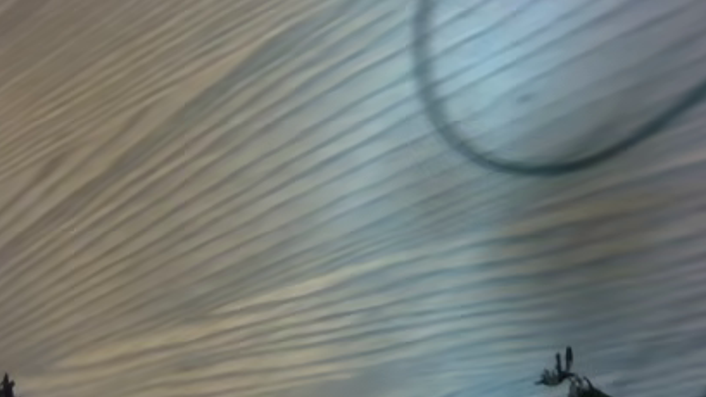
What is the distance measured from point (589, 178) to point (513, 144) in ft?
0.110

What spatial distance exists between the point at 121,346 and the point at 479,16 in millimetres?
269

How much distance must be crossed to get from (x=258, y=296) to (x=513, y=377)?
13.1cm

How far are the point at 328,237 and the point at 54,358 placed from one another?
21.1 cm

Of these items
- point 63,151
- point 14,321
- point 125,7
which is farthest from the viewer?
point 14,321

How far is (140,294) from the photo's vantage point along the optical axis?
317 millimetres

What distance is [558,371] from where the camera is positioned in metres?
0.260

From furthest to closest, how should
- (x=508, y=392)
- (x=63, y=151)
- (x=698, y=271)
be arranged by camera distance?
1. (x=63, y=151)
2. (x=508, y=392)
3. (x=698, y=271)

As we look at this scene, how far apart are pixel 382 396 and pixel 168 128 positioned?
7.09 inches

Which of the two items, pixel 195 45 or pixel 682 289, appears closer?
pixel 682 289

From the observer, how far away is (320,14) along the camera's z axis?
0.266m

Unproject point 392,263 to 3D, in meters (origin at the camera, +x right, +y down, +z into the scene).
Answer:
(0.018, 0.031, 0.273)

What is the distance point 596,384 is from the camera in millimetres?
256

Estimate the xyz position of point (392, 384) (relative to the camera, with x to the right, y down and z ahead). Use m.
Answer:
(0.019, 0.093, 0.282)

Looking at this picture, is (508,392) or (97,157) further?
(97,157)

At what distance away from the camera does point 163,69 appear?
0.293 meters

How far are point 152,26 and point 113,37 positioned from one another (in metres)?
0.027

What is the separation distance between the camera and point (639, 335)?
0.249 meters

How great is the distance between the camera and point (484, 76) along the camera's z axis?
25.1 centimetres

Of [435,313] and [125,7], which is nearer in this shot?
[435,313]

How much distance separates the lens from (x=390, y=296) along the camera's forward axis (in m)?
0.276

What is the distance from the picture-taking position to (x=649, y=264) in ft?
0.800

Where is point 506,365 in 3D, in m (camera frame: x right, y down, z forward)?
(0.070, 0.077, 0.265)
